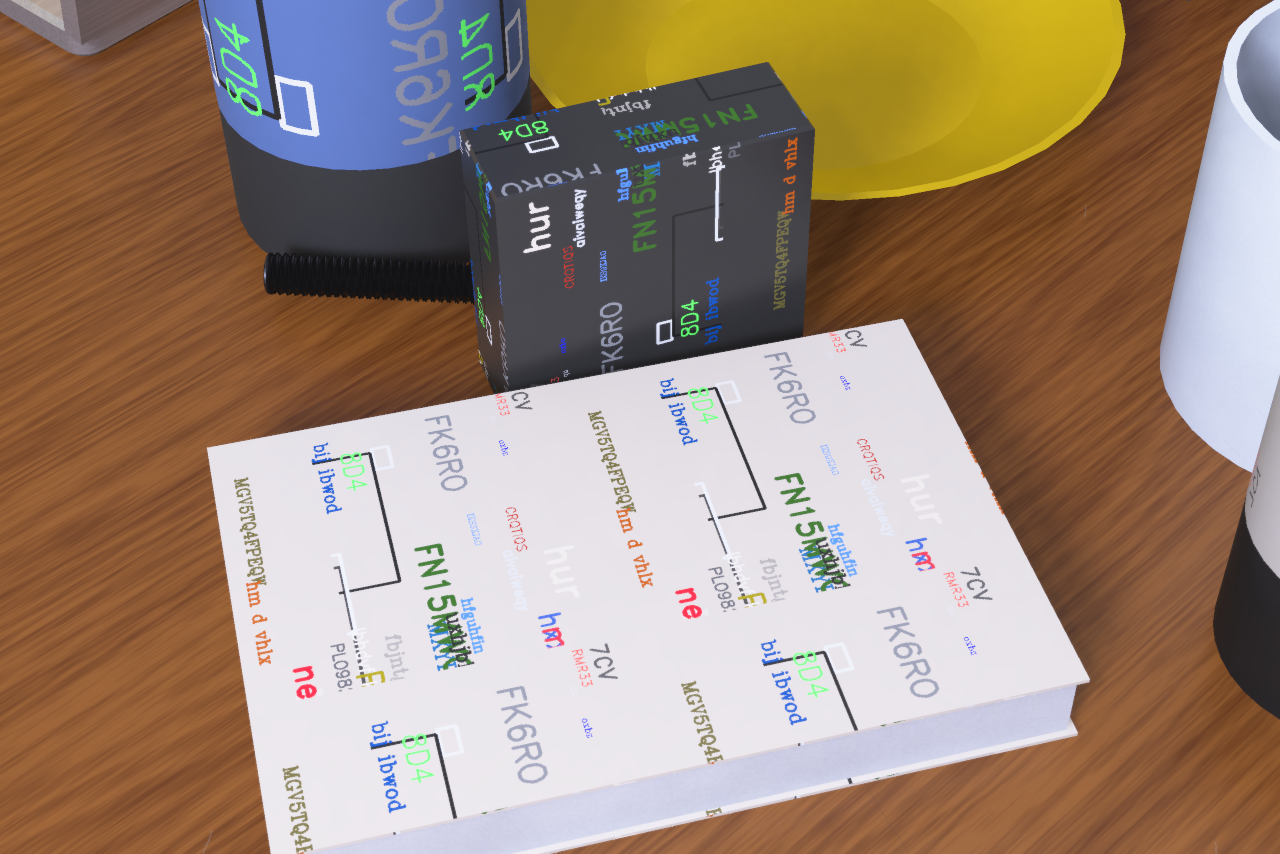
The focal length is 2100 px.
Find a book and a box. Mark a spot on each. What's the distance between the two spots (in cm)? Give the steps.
Book: at (628, 603), depth ≈ 47.8 cm
Box: at (639, 228), depth ≈ 51.1 cm
Difference in the image plane ≈ 8.8 cm
Depth difference = 51.1 - 47.8 = 3.3 cm
Distance = sqrt(difference in the image plane^2 + depth difference^2) = sqrt(8.8^2 + 3.3^2) = 9.4 cm
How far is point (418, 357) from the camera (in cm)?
56.7
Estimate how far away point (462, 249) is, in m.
0.59
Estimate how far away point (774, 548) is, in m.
0.49
